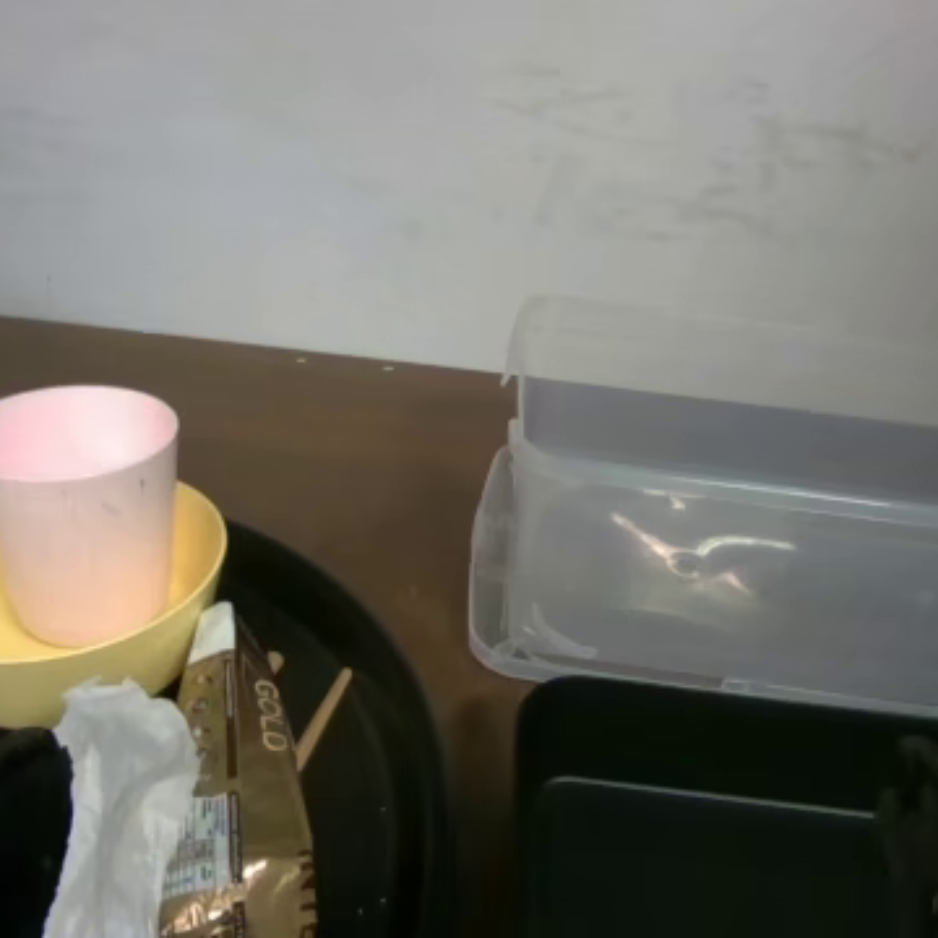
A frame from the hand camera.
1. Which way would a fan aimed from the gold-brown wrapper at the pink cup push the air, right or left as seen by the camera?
left
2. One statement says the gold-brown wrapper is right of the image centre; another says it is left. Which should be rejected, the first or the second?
the first
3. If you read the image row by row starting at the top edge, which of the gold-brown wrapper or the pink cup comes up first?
the pink cup
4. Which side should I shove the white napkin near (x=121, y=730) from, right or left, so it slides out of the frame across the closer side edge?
right
